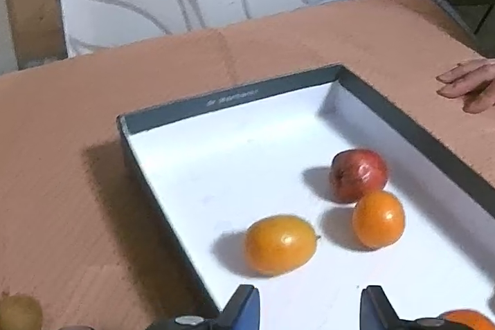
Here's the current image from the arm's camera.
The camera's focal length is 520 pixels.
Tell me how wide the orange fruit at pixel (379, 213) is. 3.0 centimeters.
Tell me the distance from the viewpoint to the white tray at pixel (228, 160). 34.8 centimeters.
